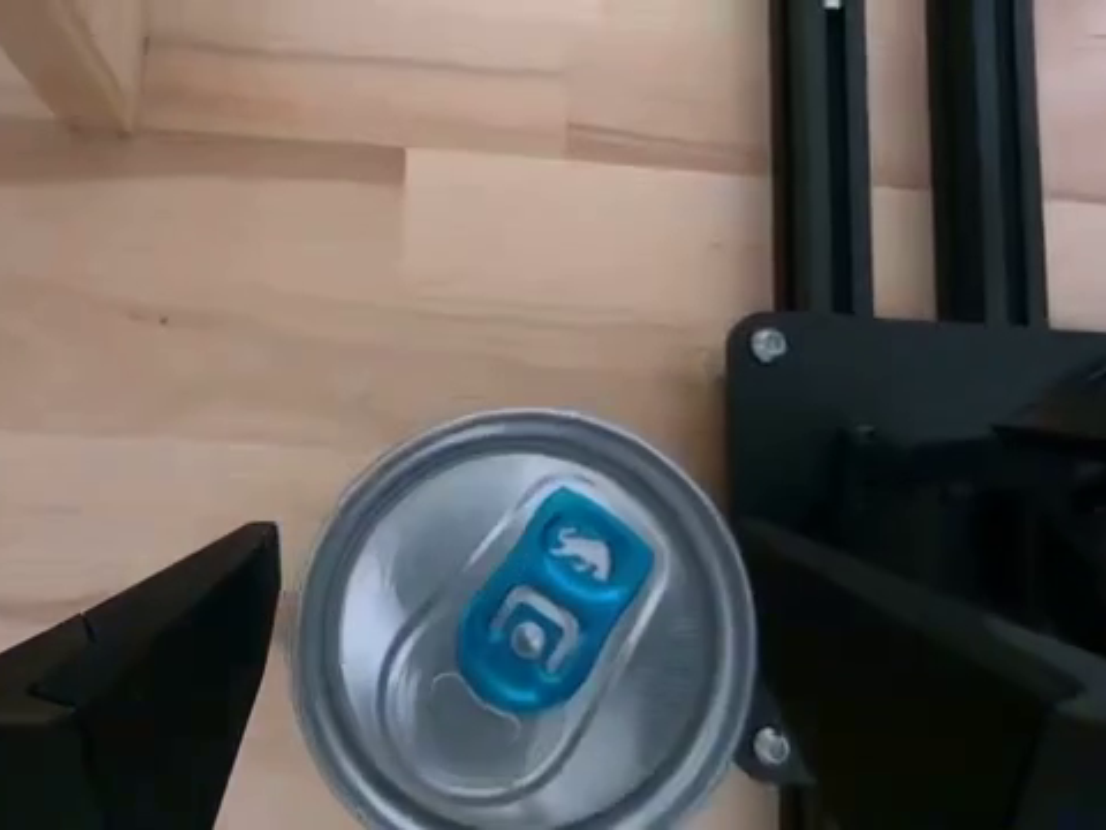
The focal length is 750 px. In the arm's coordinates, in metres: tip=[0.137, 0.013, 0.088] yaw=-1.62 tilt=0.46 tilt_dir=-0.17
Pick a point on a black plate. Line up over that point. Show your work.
Black plate: at (908, 462)
Where the gripper would land: (459, 522)
Gap right in the picture ≈ 0.099 m
Gap up in the picture ≈ 0.015 m
Picture right, in the arm's axes = (cos(yaw), sin(yaw)) = (cos(-1.62), sin(-1.62)) = (-0.049, -0.999)
Picture up, in the arm's axes = (-sin(yaw), cos(yaw)) = (0.999, -0.049)
Move = gap right × picture right + gap up × picture up = 0.099 × (-0.049, -0.999) + 0.015 × (0.999, -0.049) = (0.010, -0.100) m
Target = tip + move = (0.137, 0.013) + (0.010, -0.100) = (0.147, -0.087) m
Length of the move = √(0.010² + (-0.100)²) = 0.100 m
Lined up before the move (within 0.02 m)? 0.100 ≥ 0.02, so no
